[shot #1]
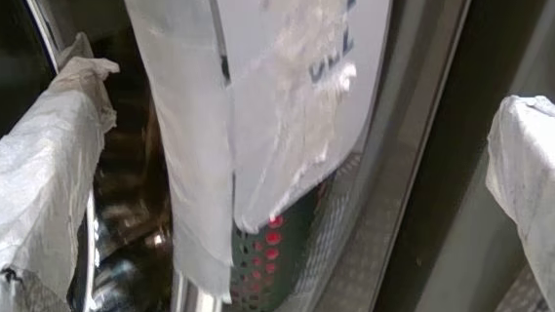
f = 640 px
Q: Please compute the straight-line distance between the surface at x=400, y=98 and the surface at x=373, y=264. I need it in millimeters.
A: 133 mm.
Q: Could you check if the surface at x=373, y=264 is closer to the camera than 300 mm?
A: Nope.
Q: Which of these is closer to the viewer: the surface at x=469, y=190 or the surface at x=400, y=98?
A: The surface at x=400, y=98.
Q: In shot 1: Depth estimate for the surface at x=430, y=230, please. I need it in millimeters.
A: 337 mm.
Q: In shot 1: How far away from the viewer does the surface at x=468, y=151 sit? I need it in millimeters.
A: 288 mm.
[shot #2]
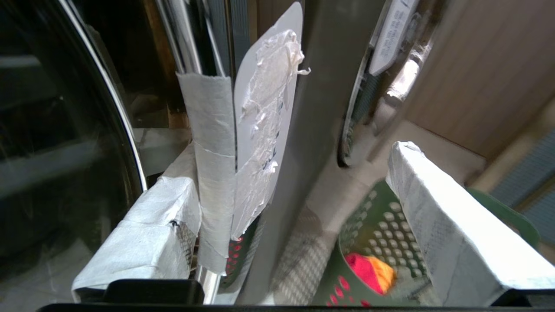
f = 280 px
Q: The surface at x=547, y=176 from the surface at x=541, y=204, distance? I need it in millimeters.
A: 94 mm.
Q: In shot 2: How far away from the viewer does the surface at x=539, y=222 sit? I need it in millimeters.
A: 781 mm.
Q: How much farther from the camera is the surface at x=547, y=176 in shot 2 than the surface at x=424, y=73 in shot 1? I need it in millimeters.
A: 467 mm.
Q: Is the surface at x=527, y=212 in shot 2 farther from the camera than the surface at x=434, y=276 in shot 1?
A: Yep.
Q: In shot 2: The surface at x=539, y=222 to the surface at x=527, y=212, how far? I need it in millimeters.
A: 43 mm.
